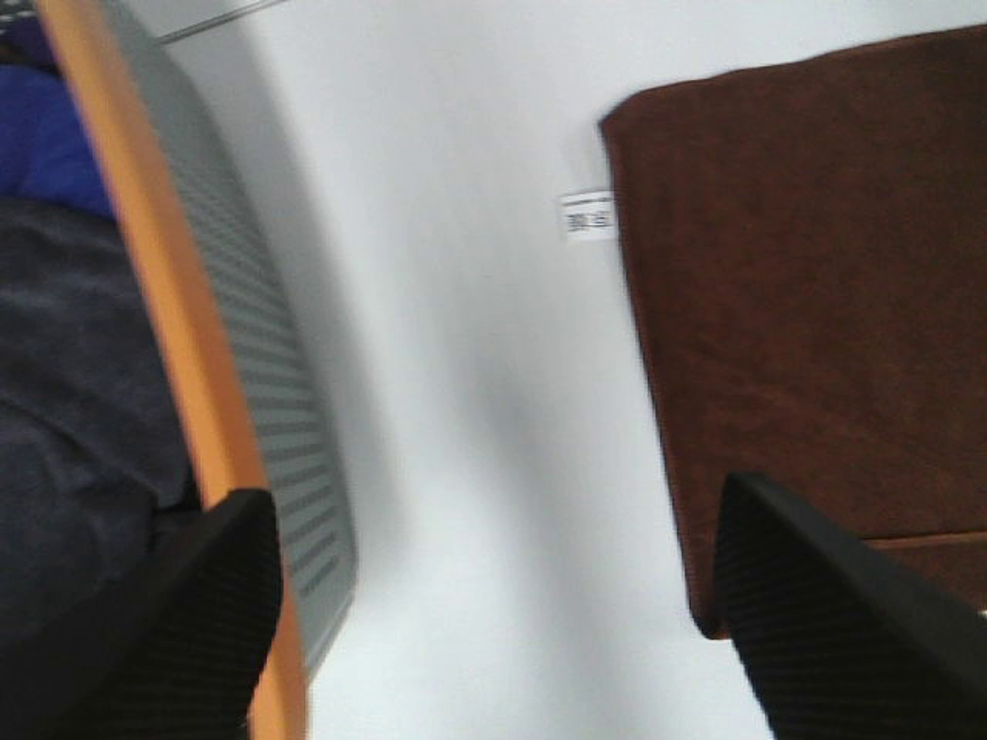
What is the current distance between the fingertips and the blue cloth seen at <47, 154>? Use cm. Roughly is fine. Number only.
34
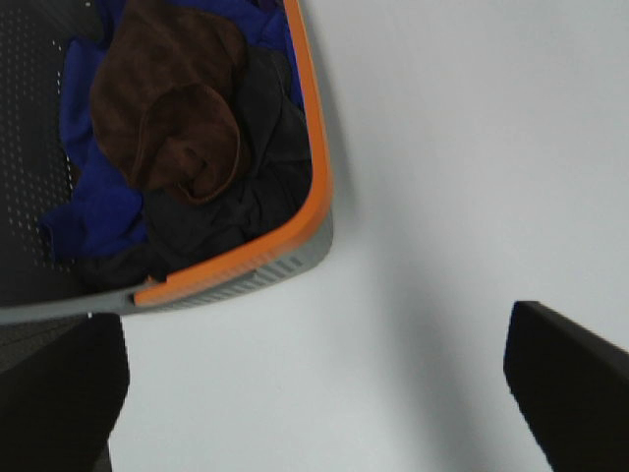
What is the current distance between the fingertips and the perforated basket seen at <40, 289>? Use cm. Roughly is fine. Number only.
35
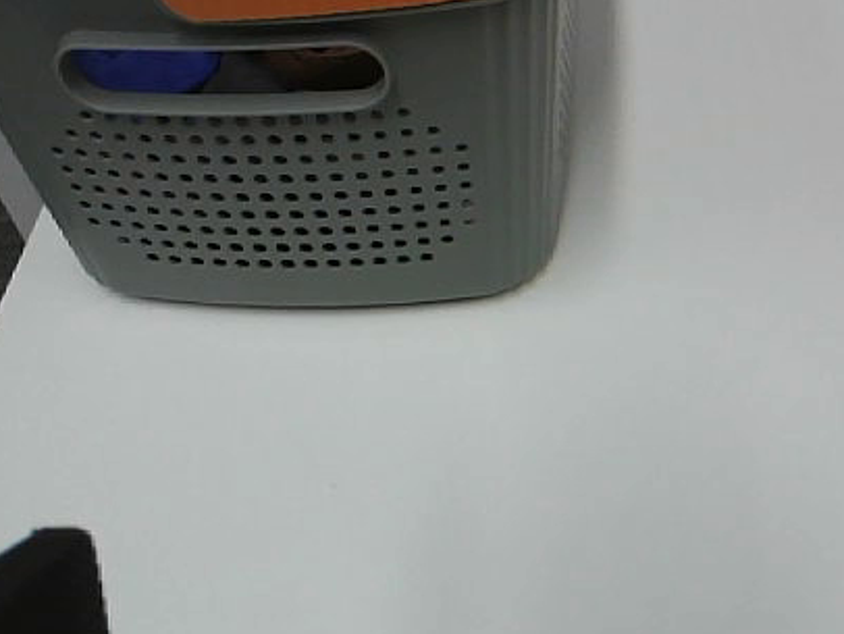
What is the current distance between the fingertips and the grey basket seen at <412, 188>? Use cm. Roughly is fine. Number only.
32
